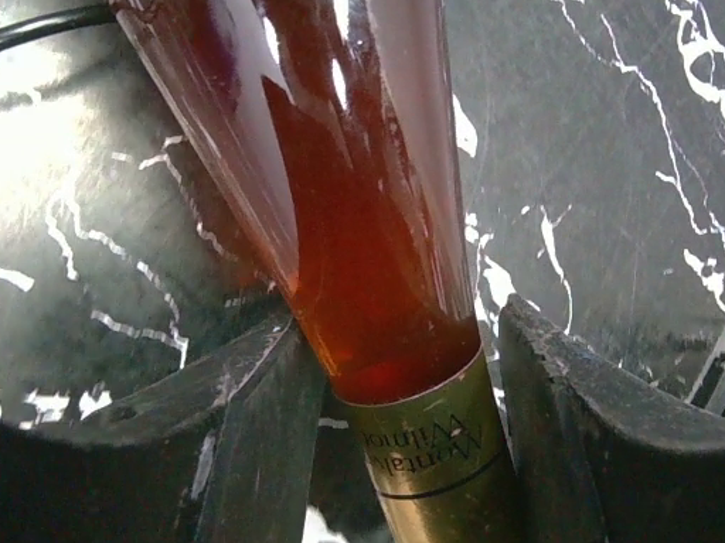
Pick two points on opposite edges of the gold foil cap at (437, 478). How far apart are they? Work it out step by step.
Actual span ≈ 2.7 cm
Edges: (380, 498), (509, 455)
Span in pixels = √((509 - 380)² + (498 - 455)²) = 136 px
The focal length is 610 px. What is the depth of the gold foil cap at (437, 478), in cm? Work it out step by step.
Depth = focal length · actual span / span in pixels = 610 · 2.7 / 136 = 12.1 cm
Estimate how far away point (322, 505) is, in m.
0.154
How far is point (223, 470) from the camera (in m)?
0.074
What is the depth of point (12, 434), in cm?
4.0
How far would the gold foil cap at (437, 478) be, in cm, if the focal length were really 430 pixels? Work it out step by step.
Depth = focal length · actual span / span in pixels = 430 · 2.7 / 136 = 8.5 cm
